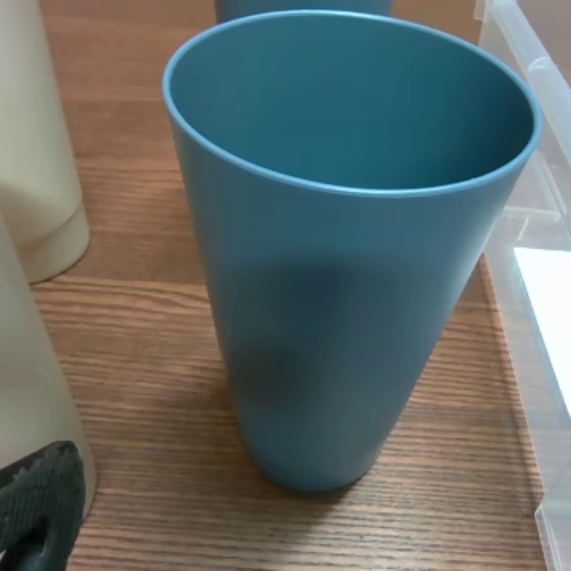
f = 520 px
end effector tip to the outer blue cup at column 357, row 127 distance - 11.5 cm
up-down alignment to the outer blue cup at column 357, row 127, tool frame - up 4.5 cm
